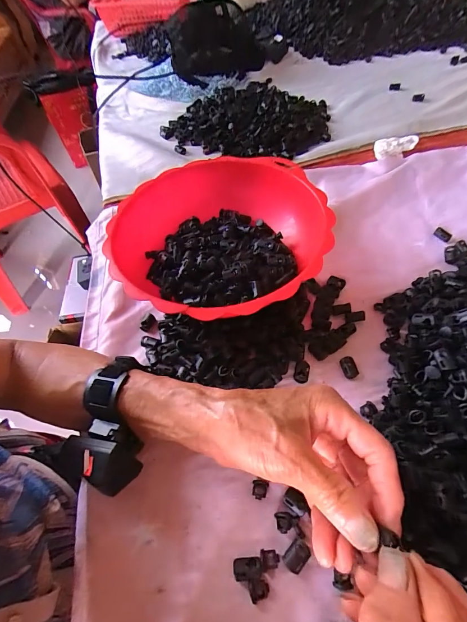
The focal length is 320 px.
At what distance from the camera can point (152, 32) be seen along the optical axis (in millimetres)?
839

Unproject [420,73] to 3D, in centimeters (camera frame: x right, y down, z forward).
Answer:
(38.6, -48.9, 66.0)

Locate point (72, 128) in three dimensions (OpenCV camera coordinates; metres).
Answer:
(-0.701, -0.796, 1.398)

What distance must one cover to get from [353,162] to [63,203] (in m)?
0.775

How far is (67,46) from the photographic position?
1.344 meters

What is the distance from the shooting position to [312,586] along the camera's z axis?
0.734ft

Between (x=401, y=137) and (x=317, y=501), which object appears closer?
(x=317, y=501)

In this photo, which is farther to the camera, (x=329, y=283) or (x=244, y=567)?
(x=329, y=283)

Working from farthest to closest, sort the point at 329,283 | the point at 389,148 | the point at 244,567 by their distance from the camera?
1. the point at 389,148
2. the point at 329,283
3. the point at 244,567

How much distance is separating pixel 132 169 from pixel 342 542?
581mm

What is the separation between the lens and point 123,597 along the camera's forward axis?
0.753ft

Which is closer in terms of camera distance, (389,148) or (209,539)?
(209,539)

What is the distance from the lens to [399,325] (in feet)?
1.103

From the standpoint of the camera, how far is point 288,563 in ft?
0.758

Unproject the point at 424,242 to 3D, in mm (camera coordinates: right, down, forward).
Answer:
(243, -88, 407)

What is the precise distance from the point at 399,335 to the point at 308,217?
0.163 metres

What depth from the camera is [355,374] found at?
0.310 m

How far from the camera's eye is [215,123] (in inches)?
22.75

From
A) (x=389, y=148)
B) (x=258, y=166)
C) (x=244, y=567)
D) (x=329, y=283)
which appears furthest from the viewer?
(x=389, y=148)

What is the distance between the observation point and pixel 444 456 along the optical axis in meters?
0.236

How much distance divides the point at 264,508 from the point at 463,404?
178 millimetres

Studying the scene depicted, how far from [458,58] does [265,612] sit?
1001 millimetres

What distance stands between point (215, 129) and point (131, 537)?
1.963 ft
